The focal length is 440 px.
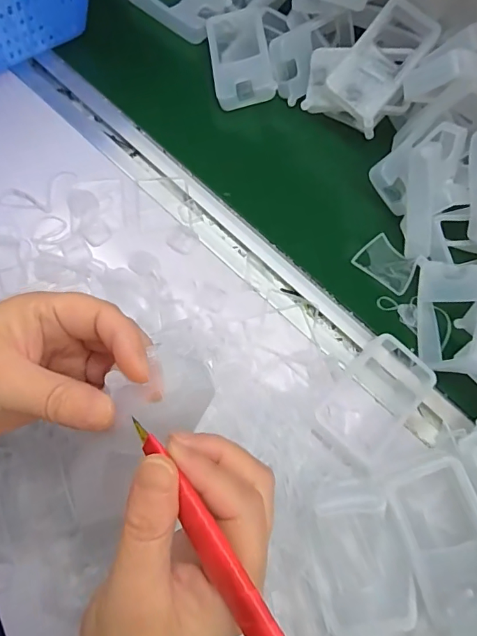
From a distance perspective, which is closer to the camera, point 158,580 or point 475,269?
point 158,580

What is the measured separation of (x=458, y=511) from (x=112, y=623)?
0.744 ft

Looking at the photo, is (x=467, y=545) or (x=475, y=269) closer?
(x=467, y=545)

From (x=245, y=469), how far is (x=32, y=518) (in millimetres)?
165

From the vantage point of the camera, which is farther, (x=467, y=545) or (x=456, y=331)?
(x=456, y=331)

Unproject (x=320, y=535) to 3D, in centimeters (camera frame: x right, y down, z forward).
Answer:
(5.3, 13.9, 28.8)

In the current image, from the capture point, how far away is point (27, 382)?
0.190 meters

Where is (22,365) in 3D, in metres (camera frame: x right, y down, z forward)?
(-0.094, 0.020, 0.193)

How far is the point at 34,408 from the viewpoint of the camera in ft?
0.625

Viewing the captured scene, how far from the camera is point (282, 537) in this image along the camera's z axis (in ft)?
0.964

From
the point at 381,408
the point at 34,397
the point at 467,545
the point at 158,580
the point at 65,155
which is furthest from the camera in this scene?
the point at 65,155

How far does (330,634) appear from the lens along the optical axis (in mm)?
282

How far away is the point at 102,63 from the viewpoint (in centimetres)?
78.6

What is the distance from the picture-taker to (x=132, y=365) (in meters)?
0.193

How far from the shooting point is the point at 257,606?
15.3 centimetres

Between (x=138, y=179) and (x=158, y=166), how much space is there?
0.022m

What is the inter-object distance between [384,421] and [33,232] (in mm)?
308

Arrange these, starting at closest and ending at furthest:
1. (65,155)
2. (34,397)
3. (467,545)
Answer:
(34,397)
(467,545)
(65,155)

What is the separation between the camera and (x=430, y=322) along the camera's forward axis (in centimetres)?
37.4

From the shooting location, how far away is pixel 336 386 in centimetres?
34.2

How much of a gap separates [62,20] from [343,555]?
1.572 ft

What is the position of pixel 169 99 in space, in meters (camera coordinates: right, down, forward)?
(-0.135, -0.427, 0.857)

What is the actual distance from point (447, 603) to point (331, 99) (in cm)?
39.9
